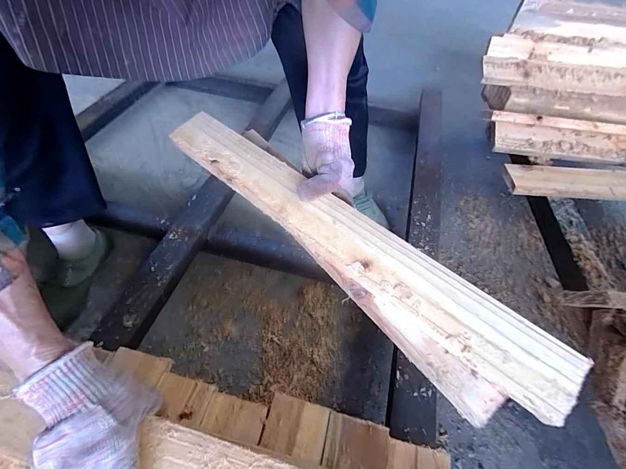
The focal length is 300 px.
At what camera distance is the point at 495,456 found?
0.47 meters

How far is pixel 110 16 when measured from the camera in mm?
388

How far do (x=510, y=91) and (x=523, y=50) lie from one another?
117 millimetres

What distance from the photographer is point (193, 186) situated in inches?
32.11

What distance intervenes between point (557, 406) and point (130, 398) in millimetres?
403

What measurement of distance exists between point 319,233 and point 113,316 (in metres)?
0.38

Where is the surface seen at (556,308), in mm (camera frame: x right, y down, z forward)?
(499, 152, 621)

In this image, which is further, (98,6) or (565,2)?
(565,2)

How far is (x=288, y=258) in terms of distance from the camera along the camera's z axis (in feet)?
2.02

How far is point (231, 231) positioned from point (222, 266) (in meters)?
0.09

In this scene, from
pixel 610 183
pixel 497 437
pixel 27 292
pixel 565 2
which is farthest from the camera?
pixel 565 2

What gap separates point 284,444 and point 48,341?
262 mm

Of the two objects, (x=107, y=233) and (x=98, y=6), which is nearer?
(x=98, y=6)

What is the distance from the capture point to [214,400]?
374 mm

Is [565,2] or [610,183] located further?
[565,2]

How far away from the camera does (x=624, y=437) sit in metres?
0.34

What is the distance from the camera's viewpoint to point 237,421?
0.36m

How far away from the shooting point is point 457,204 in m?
0.81

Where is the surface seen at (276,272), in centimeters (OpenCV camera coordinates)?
(-8.0, 8.4, 66.8)

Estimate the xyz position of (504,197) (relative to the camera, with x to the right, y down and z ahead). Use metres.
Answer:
(0.523, -0.102, 0.829)

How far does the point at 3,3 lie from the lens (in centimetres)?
31.7

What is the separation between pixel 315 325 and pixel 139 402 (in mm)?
335

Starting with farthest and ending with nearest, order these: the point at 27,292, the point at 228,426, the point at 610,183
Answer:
the point at 610,183 → the point at 228,426 → the point at 27,292
